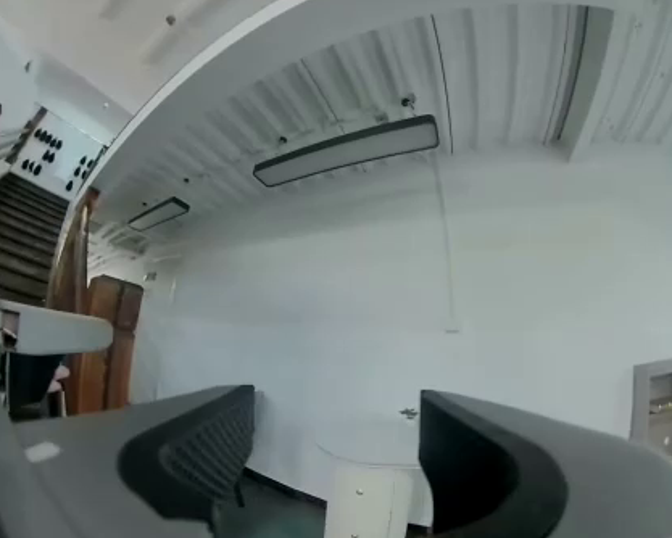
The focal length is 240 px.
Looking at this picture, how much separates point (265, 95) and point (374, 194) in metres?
1.01

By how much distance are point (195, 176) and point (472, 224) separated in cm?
234.9

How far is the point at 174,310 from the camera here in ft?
7.93

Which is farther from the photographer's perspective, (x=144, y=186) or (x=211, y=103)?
(x=144, y=186)

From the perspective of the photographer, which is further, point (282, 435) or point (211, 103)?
point (282, 435)

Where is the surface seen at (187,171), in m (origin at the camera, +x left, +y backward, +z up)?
(1.367, -1.959, 0.903)

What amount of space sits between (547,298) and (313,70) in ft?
5.87

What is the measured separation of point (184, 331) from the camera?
2.25 meters

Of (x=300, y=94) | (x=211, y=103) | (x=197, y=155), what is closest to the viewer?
(x=211, y=103)

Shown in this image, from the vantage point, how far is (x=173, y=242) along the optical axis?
2.88 m

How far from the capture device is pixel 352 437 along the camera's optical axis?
51.83 inches

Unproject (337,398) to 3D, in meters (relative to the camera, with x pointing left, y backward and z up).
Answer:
(-0.010, -1.430, -0.821)

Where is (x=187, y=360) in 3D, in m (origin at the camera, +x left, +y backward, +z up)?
(1.469, -2.110, -0.902)

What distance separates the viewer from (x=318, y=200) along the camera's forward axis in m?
1.99

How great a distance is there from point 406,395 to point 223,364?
1.52 metres

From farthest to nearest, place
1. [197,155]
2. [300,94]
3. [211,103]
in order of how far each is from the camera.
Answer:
1. [197,155]
2. [300,94]
3. [211,103]

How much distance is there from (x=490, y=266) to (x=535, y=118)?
1.01m

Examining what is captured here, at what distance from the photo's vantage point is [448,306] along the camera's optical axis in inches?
52.44

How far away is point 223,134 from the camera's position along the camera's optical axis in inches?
61.18

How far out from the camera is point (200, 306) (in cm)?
223.3

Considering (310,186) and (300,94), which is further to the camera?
(310,186)

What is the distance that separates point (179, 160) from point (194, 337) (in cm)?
166.1

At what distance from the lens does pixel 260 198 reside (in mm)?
2332
